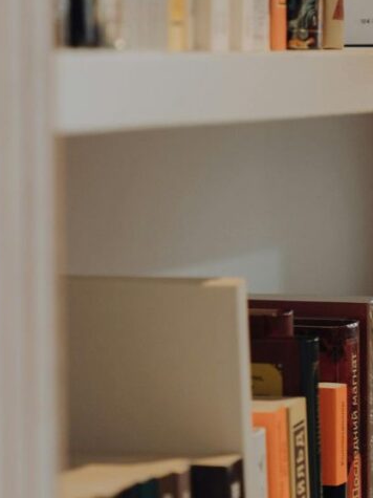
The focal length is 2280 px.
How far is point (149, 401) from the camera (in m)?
1.014
